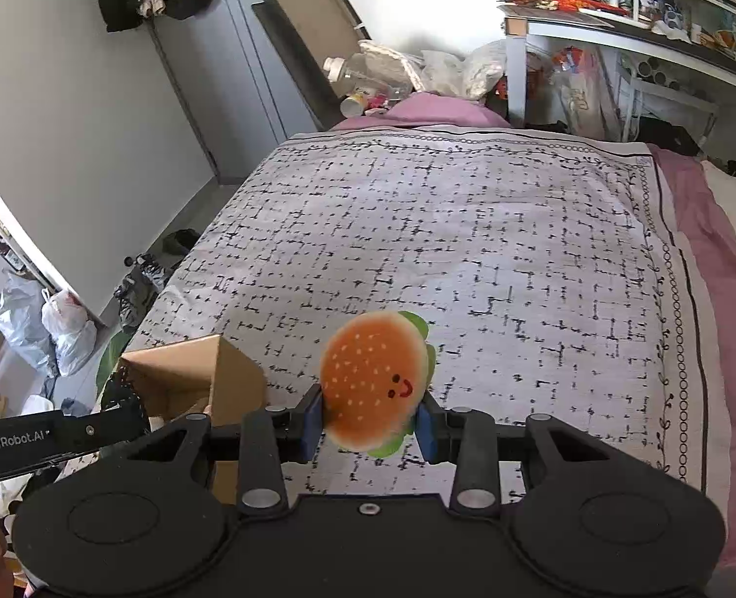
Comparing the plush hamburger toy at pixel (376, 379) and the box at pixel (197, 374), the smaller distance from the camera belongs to the plush hamburger toy.
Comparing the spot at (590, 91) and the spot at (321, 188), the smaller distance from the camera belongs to the spot at (321, 188).
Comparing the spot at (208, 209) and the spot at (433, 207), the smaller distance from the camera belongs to the spot at (433, 207).
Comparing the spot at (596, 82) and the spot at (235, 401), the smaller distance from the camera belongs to the spot at (235, 401).
